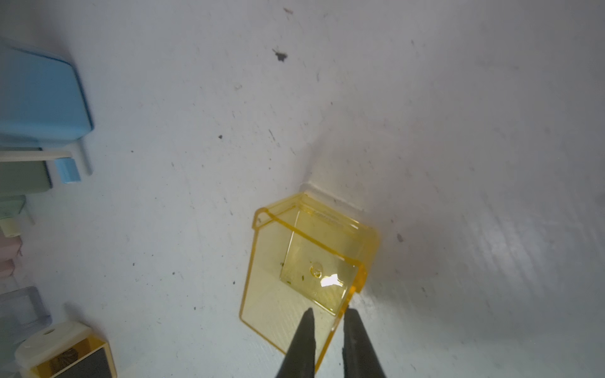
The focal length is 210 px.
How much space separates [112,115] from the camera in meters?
0.158

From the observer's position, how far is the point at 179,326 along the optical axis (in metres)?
0.172

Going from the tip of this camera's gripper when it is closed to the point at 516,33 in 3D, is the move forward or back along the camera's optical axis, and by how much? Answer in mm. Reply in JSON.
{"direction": "back", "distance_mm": 25}

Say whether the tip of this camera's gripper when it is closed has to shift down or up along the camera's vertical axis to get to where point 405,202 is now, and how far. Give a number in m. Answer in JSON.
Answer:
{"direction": "up", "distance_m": 0.047}

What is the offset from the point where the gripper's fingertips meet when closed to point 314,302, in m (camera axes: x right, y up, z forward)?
(-0.003, -0.004, 0.021)

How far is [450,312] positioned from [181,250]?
0.167 metres

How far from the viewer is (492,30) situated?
0.234ft

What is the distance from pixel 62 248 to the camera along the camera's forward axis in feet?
0.752

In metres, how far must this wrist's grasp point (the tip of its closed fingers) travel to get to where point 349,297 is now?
0.016

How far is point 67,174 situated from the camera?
172mm

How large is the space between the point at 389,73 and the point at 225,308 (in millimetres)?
162

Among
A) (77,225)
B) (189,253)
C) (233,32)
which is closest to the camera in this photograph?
(233,32)

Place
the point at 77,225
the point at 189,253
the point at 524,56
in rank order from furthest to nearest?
the point at 77,225
the point at 189,253
the point at 524,56

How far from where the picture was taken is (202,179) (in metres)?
0.133

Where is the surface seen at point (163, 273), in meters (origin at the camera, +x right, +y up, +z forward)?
(-0.117, -0.059, 0.168)

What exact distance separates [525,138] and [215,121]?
139 millimetres

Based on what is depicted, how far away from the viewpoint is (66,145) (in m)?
0.186

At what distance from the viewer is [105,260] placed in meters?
0.199

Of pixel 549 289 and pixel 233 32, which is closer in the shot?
pixel 549 289

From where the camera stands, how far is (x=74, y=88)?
159 mm

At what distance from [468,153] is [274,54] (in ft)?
0.304

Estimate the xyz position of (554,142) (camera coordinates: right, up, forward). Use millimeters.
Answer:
(81, 16, 70)

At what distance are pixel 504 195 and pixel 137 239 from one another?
236 millimetres

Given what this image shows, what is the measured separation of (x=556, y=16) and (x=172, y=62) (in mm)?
171

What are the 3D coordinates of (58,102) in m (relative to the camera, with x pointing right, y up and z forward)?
(-0.181, 0.061, 0.152)

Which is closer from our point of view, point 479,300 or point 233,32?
point 479,300

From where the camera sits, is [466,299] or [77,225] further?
[77,225]
